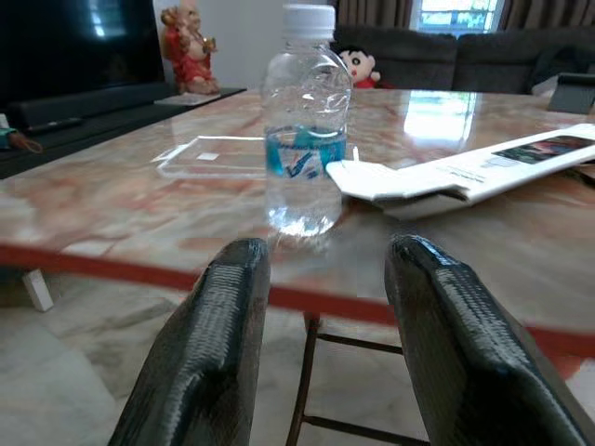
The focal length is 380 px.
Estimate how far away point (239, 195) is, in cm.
34.9
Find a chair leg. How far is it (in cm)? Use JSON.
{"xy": [300, 400], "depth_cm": 74.2}
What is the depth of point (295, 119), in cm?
24.4
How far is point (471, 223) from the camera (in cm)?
29.0
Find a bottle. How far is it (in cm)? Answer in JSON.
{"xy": [307, 87], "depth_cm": 24.1}
